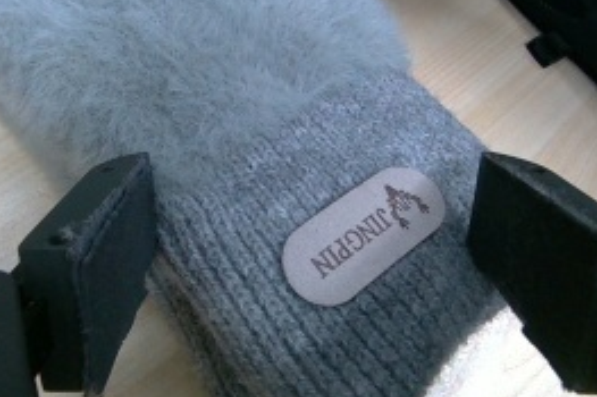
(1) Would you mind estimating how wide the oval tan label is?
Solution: 1.6 centimetres
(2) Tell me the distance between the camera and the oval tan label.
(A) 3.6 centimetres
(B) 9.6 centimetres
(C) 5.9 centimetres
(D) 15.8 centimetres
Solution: B
